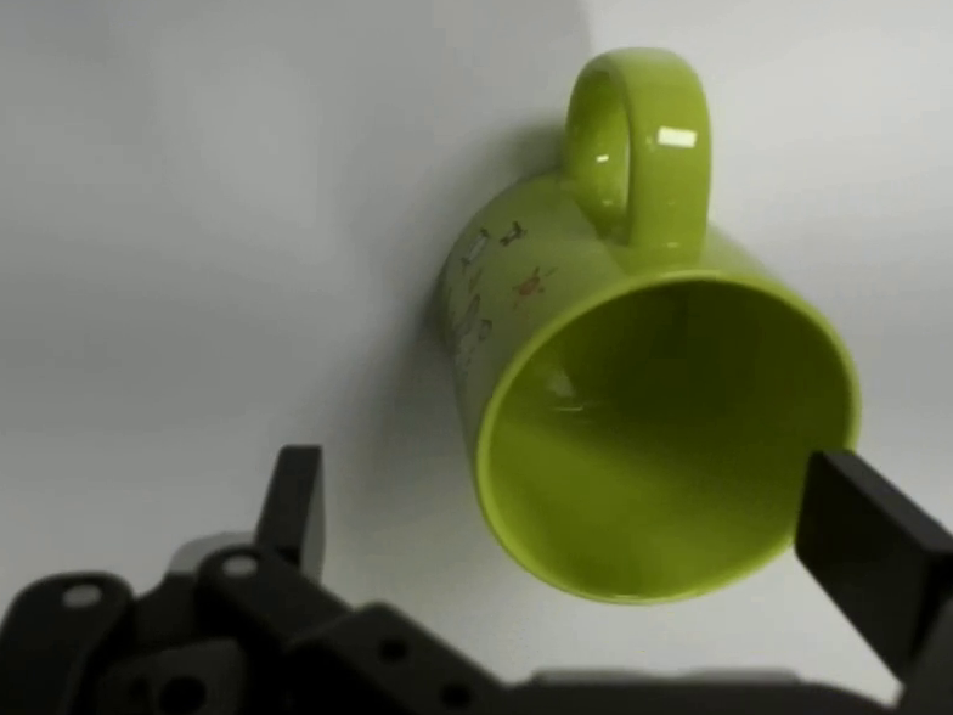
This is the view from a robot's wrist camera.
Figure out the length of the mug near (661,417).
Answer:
118mm
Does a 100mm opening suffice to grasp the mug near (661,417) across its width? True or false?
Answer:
true
